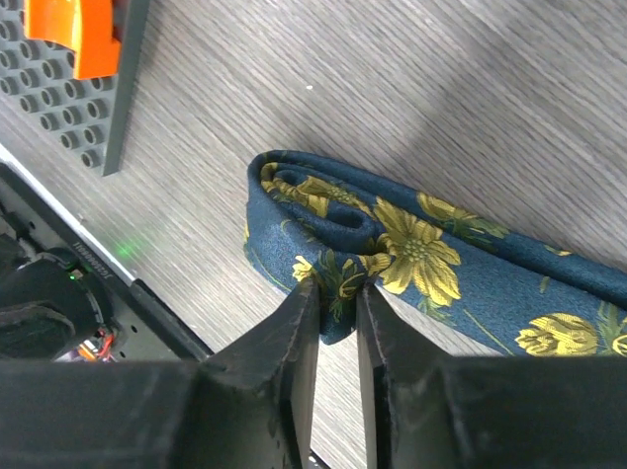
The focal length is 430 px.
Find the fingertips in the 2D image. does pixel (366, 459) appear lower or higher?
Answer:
lower
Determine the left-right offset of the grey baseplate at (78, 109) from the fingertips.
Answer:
left: 5.2 in
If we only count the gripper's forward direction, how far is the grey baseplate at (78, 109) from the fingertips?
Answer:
4.2 in
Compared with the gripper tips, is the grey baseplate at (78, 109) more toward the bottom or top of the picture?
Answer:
top
